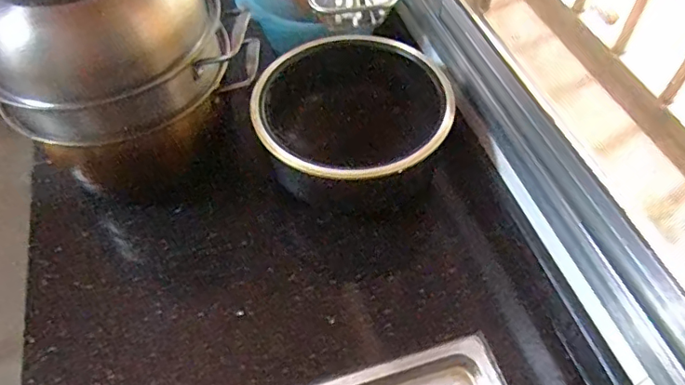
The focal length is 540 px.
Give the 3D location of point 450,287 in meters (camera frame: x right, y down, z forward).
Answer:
(0.126, 0.111, 0.627)

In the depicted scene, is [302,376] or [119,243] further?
[119,243]

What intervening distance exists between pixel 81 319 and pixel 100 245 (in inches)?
3.91

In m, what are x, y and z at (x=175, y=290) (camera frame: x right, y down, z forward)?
(-0.199, 0.117, 0.641)

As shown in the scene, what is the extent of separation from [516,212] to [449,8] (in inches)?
10.87

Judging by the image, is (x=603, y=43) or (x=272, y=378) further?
(x=603, y=43)

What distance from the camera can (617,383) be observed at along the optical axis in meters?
0.53

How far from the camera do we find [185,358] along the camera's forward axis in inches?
23.11

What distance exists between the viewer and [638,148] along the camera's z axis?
0.63 meters

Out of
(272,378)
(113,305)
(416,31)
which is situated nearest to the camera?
(272,378)

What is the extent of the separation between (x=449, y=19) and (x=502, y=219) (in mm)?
268

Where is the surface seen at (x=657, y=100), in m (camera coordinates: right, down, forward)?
(0.384, -0.112, 0.656)

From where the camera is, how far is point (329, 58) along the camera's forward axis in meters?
0.71

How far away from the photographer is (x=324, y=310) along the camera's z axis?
612 millimetres

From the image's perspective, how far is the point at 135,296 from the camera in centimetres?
63.9

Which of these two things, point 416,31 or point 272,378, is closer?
point 272,378

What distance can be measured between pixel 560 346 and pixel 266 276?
1.098 feet

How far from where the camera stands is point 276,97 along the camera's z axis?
2.357 ft

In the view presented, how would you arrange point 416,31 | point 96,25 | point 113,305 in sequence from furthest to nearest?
point 416,31, point 113,305, point 96,25

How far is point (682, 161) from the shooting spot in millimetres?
625

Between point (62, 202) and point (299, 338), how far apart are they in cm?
36.6

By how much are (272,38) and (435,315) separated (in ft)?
1.43

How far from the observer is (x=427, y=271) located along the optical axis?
637 mm
